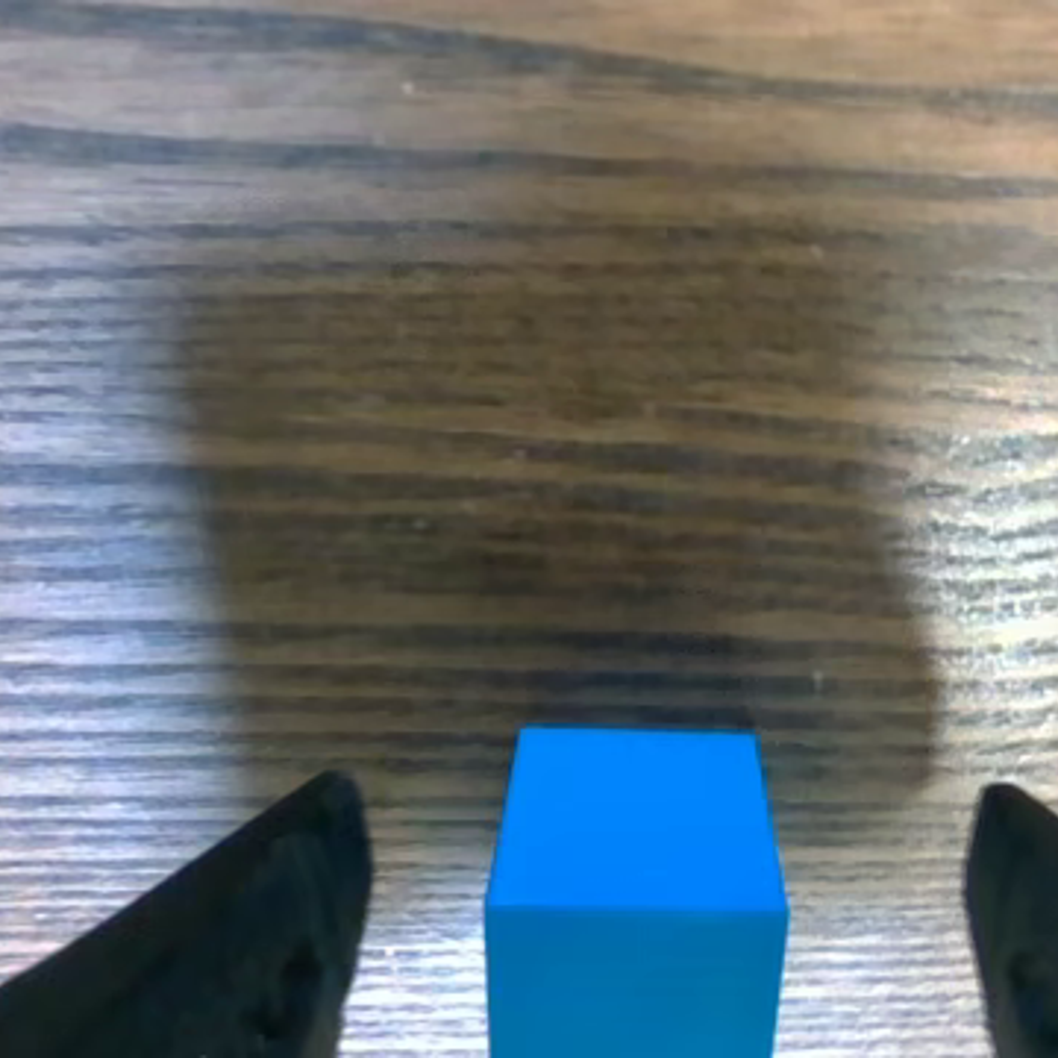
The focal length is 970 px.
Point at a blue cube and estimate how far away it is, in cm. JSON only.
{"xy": [639, 912], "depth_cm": 7.9}
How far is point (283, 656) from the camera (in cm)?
9.8
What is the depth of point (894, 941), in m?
0.07
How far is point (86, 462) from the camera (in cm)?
9.1
